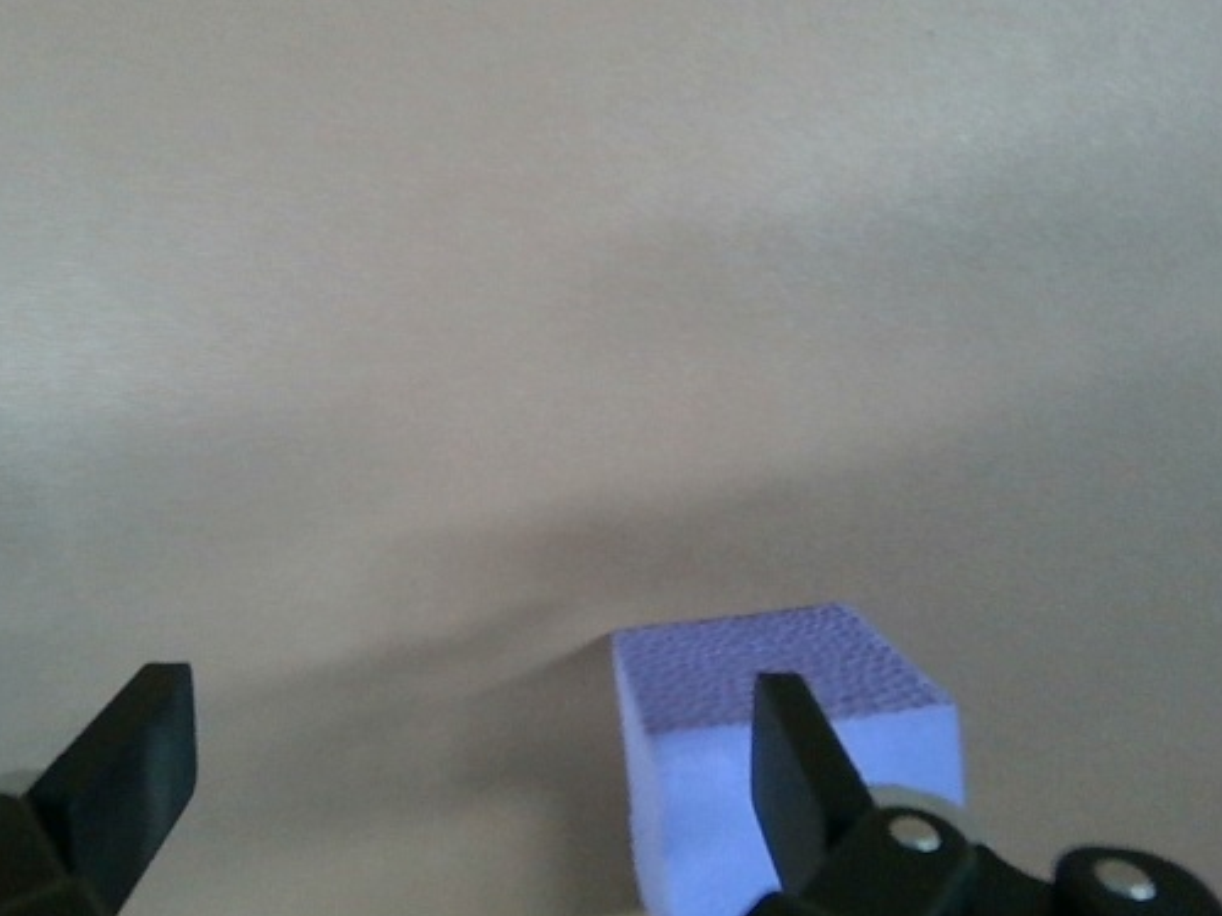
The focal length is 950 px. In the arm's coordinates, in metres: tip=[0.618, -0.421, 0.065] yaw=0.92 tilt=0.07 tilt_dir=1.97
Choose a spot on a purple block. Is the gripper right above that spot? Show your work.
Purple block: at (686, 674)
Where the gripper would land: (482, 608)
Error right in the picture ~ 0.044 m
Error up in the picture ~ -0.007 m
Picture right, in the arm's axes = (cos(yaw), sin(yaw)) = (cos(0.92), sin(0.92)) = (0.606, 0.796)
Picture up, in the arm's axes = (-sin(yaw), cos(yaw)) = (-0.796, 0.606)
Move = error right * picture right + error up * picture up = 0.044 * (0.606, 0.796) + (-0.007) * (-0.796, 0.606) = (0.032, 0.031) m
Target = tip + move = (0.618, -0.421) + (0.032, 0.031) = (0.650, -0.390) m
Distance to move = sqrt(0.032**2 + 0.031**2) = 0.045 m
Lined up (within 0.02 m)? 0.045 >= 0.02, so no
